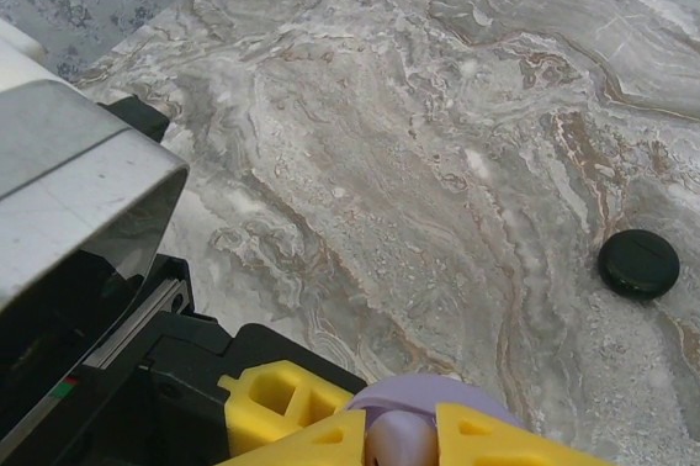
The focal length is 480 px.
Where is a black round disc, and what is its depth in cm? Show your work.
Position in the image: (637, 261)
Edge pixels: (634, 298), (643, 230)
Apparent size = sqrt((643 - 634)^2 + (298 - 230)^2) = 69 px
Actual size: about 4.7 cm
Distance = focal length * actual size / apparent size = 480 * 4.7 / 69 = 32.7 cm
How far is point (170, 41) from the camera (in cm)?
53.0
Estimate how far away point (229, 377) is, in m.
0.11
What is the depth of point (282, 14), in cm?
52.2
